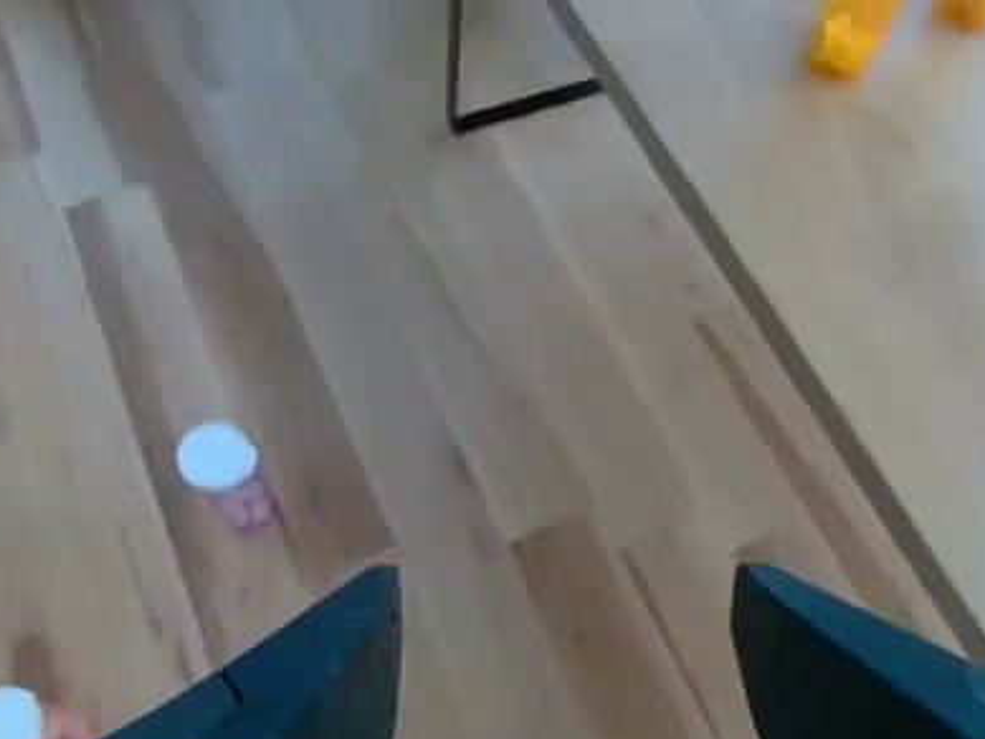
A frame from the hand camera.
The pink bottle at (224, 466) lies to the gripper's left.
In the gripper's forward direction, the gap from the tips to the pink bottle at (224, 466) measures 0.186 m.
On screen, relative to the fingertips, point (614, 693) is lower.
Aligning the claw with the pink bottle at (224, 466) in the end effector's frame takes 0.114 m left and 0.053 m down.
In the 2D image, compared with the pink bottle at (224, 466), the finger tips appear lower.
